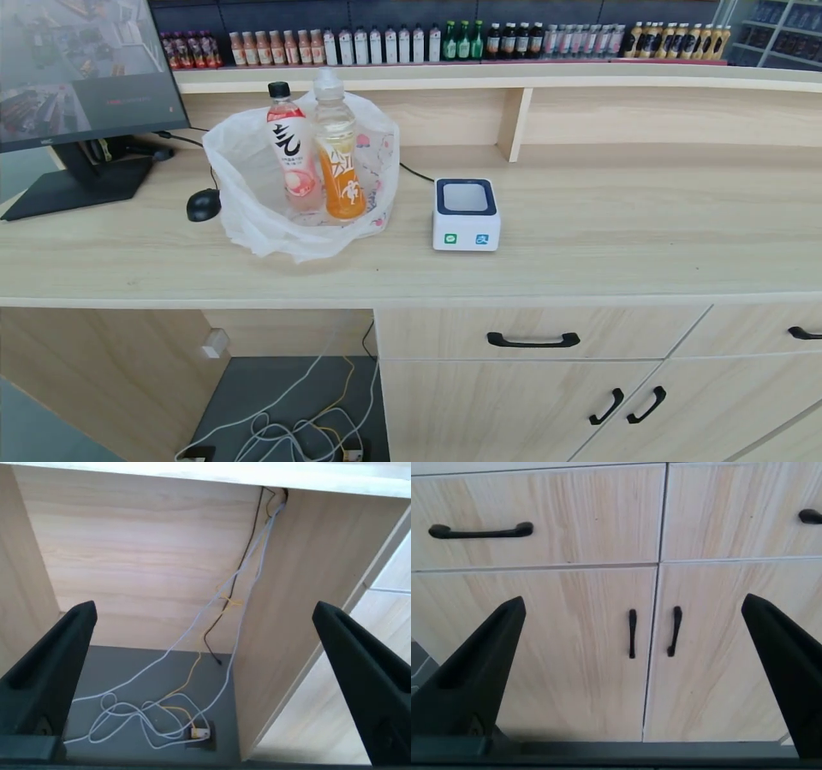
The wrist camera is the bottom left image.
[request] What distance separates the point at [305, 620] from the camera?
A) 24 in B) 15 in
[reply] A)
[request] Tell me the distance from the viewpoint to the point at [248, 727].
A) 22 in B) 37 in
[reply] B)
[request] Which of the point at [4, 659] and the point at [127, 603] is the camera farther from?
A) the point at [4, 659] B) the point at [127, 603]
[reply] B)
